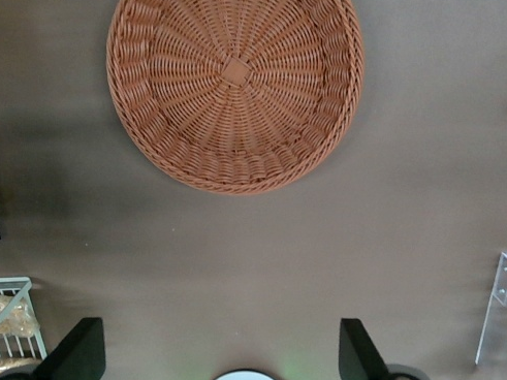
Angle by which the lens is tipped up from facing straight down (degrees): 21
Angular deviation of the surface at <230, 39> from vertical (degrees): 89
